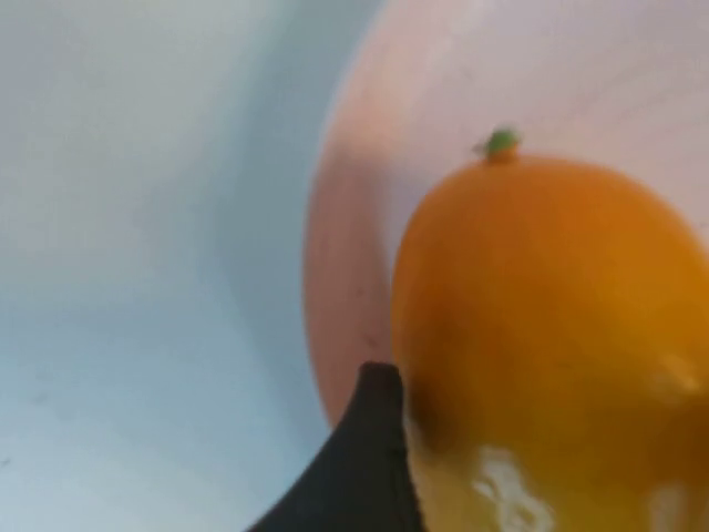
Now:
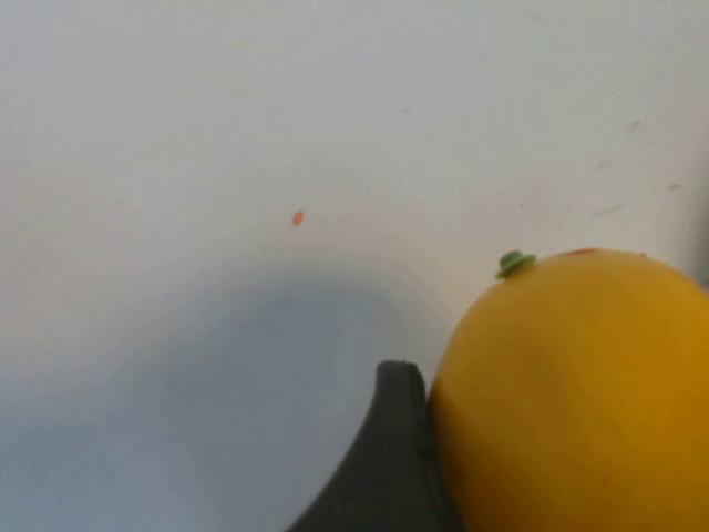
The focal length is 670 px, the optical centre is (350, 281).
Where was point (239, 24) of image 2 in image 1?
out of view
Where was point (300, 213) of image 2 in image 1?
out of view
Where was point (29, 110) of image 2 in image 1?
out of view
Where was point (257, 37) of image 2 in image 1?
out of view
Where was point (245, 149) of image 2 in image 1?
out of view
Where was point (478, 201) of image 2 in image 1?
out of view
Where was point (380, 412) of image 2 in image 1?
on the gripper
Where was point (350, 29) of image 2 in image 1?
out of view
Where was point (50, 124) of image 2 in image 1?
out of view
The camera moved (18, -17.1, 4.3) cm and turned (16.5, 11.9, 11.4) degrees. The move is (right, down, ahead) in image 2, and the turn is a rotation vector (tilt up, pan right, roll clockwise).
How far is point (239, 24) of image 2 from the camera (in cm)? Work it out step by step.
Match in image 1: out of view, so can't triangulate
Depth: about 16.5 cm
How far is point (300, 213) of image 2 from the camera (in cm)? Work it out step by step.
Match in image 1: out of view, so can't triangulate
Depth: about 16.2 cm
